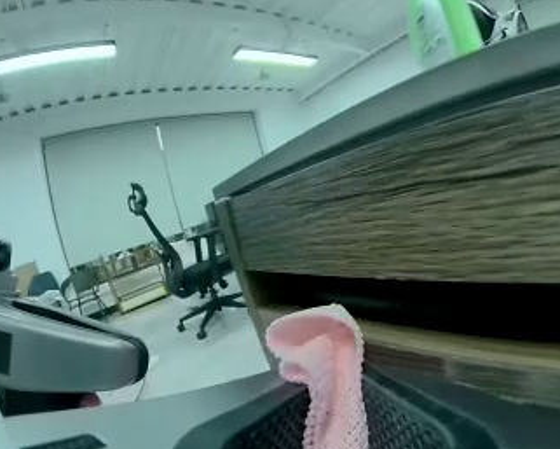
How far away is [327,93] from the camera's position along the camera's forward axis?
14.717 feet

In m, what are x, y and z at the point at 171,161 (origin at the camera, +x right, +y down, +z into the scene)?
(-1.677, -0.954, 4.043)

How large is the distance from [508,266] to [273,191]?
112 mm

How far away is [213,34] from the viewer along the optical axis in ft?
9.184

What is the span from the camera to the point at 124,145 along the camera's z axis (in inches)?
146.41

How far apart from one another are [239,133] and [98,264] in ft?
9.744

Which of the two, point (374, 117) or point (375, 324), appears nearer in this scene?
point (374, 117)

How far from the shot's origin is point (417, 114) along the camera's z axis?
0.227 ft

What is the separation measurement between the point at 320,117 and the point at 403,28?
2.137m

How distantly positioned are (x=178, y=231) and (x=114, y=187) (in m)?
1.125

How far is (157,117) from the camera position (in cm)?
387.3

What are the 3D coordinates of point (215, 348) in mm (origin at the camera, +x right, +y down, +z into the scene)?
(-424, 762, 1584)

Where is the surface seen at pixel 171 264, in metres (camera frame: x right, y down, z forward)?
(-0.762, 0.273, 1.848)

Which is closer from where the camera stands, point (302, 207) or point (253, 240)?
point (302, 207)

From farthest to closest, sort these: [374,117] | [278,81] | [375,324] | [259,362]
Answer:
[278,81] → [259,362] → [375,324] → [374,117]

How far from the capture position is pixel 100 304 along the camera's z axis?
3198 millimetres

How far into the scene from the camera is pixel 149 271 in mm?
3640

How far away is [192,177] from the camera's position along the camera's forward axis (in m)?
4.181

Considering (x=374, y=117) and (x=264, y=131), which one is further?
(x=264, y=131)

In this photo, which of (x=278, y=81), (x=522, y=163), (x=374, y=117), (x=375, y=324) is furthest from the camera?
(x=278, y=81)

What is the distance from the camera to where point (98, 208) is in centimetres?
353.8

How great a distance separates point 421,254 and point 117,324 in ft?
11.464

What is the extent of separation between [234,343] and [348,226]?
1697 millimetres
